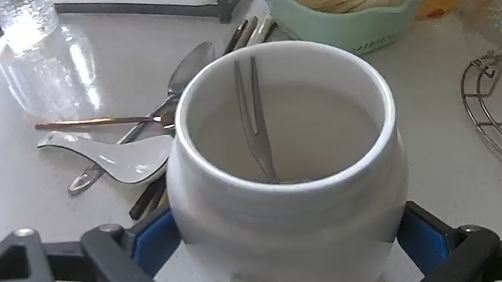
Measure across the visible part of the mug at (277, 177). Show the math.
True span ~ 6.7 cm
Opposite edges: (167, 177), (407, 177)
Span in pixels = 407 - 167 = 240 px
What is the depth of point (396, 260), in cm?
20.1
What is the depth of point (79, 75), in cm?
33.7
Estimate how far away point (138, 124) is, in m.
0.287
